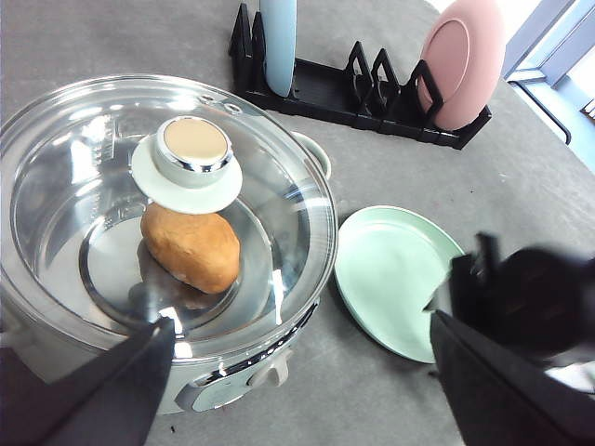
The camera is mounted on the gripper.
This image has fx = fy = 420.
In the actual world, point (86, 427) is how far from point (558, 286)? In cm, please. Approximately 26.9 cm
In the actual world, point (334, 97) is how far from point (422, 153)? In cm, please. Approximately 17.4 cm
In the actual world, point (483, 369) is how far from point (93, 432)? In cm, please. Approximately 8.2 cm
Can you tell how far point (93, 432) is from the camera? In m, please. Approximately 0.083 m
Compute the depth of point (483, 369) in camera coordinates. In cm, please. Approximately 9.4 cm
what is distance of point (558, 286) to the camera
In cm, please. Approximately 26.4 cm
